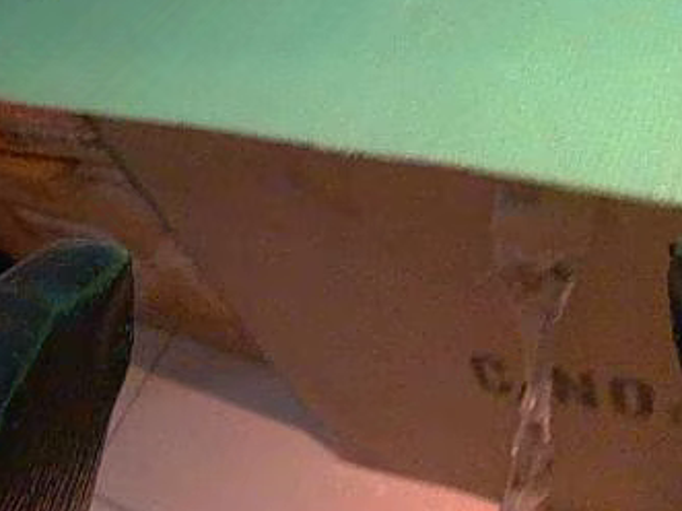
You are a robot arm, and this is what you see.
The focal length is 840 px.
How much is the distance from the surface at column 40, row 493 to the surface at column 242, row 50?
32.4 cm
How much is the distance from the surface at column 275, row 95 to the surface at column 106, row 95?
9.3 cm
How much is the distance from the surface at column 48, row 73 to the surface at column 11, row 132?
29.7 cm
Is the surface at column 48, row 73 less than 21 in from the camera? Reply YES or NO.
YES
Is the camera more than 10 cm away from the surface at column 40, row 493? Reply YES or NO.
NO
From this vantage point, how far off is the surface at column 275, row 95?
34.7 cm
